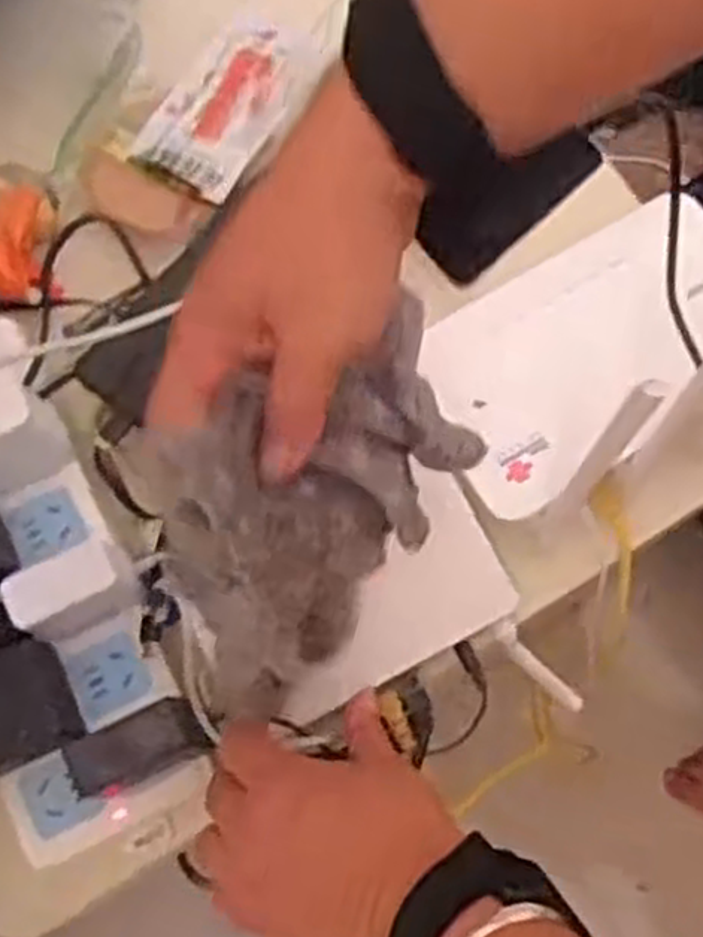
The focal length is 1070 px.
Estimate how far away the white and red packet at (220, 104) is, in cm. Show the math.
Opposite edges: (289, 33), (168, 183)
Actual size ≈ 11.2 cm
Size in the image = sqrt((289 - 168)^2 + (183 - 33)^2) = 193 px
Depth = focal length * actual size / size in the image = 1070 * 11.2 / 193 = 62.1 cm
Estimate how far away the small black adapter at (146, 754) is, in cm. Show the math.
Opposite edges: (69, 778), (200, 722)
Actual size ≈ 6.6 cm
Size in the image = sqrt((200 - 69)^2 + (778 - 722)^2) = 142 px
Depth = focal length * actual size / size in the image = 1070 * 6.6 / 142 = 49.7 cm
